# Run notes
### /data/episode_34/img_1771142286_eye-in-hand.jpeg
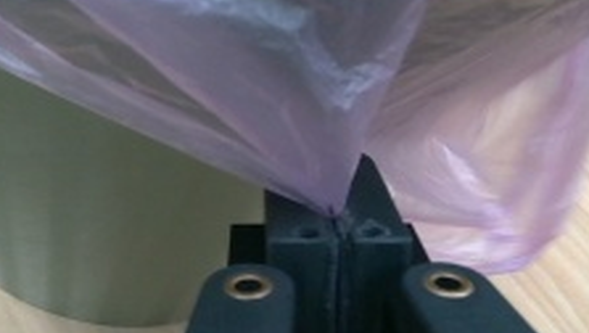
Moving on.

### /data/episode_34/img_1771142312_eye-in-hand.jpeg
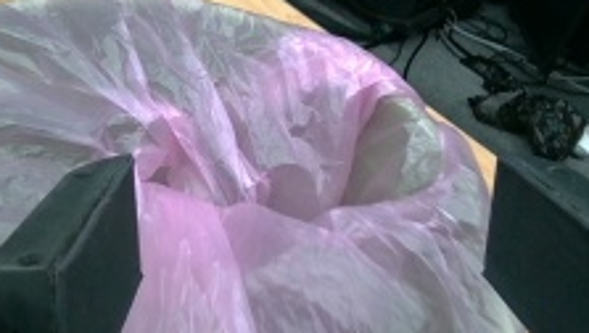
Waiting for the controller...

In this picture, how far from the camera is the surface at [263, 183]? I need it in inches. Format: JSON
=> {"value_in": 7.7}
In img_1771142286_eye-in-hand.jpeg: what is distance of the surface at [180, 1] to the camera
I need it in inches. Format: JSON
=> {"value_in": 3.0}
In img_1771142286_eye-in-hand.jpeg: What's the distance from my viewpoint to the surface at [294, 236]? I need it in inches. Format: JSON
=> {"value_in": 3.2}
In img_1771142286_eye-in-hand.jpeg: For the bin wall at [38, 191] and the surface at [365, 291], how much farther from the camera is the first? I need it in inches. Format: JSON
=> {"value_in": 2.1}
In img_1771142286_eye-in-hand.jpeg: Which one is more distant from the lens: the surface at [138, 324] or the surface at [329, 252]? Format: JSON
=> {"value": "surface at [138, 324]"}
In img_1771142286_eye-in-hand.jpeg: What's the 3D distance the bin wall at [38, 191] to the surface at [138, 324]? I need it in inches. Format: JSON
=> {"value_in": 3.4}
